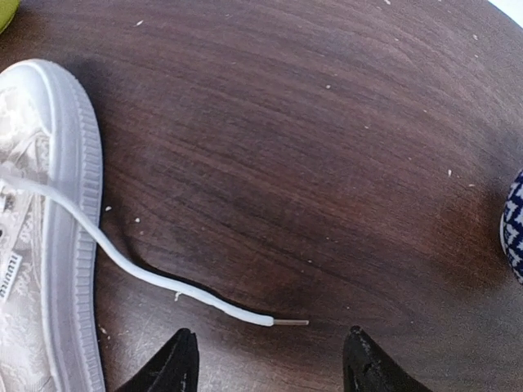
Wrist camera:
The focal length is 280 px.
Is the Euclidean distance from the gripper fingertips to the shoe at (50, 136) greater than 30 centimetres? No.
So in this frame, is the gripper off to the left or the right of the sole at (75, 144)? Right.
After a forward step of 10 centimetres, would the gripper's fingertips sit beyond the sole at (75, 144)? Yes.
